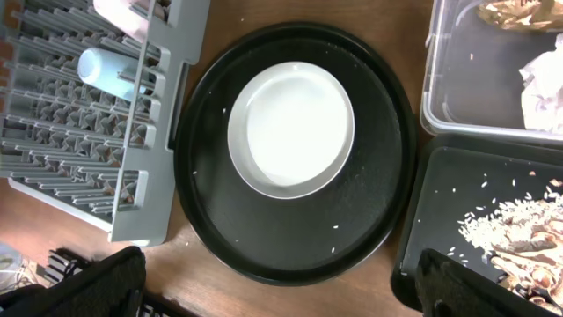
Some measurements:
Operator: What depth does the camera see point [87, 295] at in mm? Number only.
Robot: 68
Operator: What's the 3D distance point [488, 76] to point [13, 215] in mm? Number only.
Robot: 1024
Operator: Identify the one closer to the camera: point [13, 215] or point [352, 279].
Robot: point [352, 279]
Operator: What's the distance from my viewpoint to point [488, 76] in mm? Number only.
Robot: 310
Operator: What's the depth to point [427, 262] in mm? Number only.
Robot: 88
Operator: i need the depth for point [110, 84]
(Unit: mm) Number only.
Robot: 461
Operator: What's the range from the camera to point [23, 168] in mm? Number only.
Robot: 639
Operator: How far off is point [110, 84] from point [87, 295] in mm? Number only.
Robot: 479
